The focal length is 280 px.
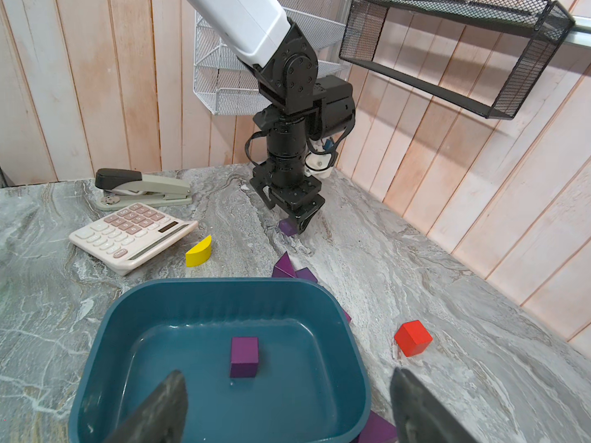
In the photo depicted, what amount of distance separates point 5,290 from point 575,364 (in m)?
0.794

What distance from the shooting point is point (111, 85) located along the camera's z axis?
1.825 ft

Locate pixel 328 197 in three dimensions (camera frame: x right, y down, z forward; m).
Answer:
(0.078, -0.054, 0.675)

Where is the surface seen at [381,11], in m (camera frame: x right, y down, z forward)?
(0.202, -0.464, 0.670)

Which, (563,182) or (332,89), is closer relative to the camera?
(332,89)

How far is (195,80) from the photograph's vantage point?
602 mm

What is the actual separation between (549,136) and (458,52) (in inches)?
9.02

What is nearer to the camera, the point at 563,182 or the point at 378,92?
the point at 563,182

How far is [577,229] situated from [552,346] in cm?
18.2

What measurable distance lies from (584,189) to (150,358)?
0.665 meters

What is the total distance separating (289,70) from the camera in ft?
0.991

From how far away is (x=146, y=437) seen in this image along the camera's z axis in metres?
0.067

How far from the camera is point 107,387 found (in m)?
0.246

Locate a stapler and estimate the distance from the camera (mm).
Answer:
(143, 188), 484 mm

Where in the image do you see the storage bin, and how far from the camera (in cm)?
(151, 310), 30.6 cm

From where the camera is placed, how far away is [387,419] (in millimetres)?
305

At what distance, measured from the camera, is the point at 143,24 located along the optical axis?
1.759 feet

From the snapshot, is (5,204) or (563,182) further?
(563,182)

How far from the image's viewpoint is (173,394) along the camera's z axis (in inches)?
3.26

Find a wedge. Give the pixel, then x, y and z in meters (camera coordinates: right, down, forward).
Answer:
(373, 434), at (0.075, 0.192, 0.264)
